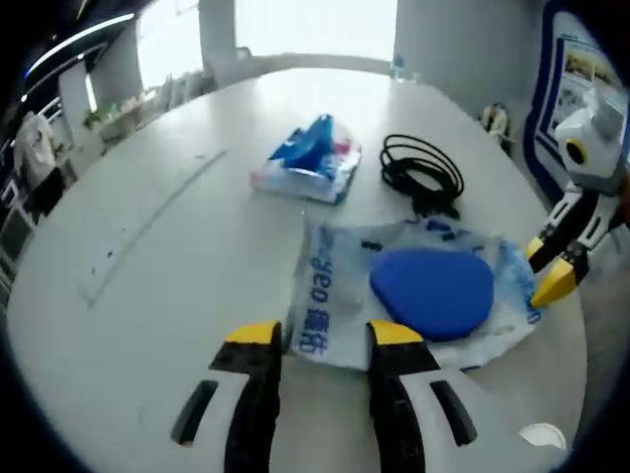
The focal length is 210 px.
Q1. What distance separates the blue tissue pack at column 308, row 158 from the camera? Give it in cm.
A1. Its depth is about 21.0 centimetres.

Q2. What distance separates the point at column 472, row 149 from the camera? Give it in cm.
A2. Its depth is about 33.2 centimetres.

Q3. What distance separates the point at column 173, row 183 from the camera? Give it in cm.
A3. Its depth is about 23.8 centimetres.

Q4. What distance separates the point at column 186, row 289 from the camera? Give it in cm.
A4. Its depth is about 14.1 centimetres.

